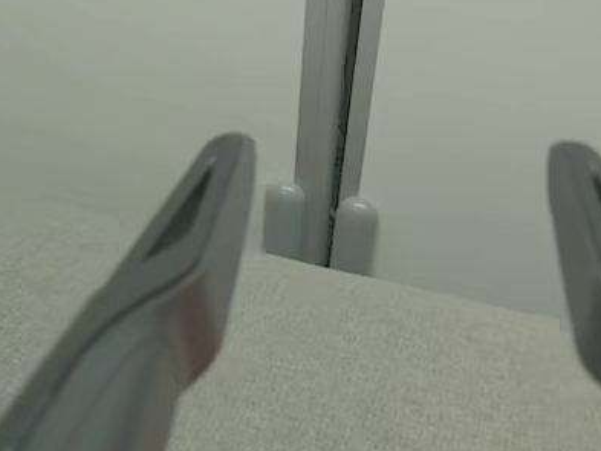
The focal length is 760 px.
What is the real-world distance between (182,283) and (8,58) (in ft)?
2.44

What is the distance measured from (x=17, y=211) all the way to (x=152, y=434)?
0.42 meters

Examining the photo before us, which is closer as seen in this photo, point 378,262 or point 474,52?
point 474,52

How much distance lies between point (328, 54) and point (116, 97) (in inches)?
8.57

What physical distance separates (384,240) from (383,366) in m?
0.37

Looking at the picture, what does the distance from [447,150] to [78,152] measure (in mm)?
375

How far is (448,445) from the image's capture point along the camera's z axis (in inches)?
12.88

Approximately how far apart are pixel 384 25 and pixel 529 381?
1.148 feet

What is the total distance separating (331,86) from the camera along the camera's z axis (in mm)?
667

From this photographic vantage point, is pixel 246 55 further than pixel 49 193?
No

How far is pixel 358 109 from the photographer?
66.7 centimetres

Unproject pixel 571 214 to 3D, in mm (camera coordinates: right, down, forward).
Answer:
(34, -1, 91)

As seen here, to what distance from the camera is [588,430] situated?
33.8 cm

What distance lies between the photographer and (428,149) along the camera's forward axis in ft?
2.17

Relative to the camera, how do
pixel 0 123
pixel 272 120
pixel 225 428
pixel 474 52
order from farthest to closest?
pixel 0 123, pixel 272 120, pixel 474 52, pixel 225 428

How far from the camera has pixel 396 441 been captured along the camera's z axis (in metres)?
0.33

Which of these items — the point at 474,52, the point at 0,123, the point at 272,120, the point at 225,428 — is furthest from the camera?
the point at 0,123

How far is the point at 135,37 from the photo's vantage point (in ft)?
2.29

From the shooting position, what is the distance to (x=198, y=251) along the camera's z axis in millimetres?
90

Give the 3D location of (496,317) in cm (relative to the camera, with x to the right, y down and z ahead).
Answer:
(10.9, 5.1, 42.0)

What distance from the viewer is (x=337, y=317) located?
1.310ft

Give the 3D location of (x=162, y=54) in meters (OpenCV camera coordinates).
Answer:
(-0.125, -0.157, 0.698)

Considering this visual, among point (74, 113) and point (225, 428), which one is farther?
point (74, 113)
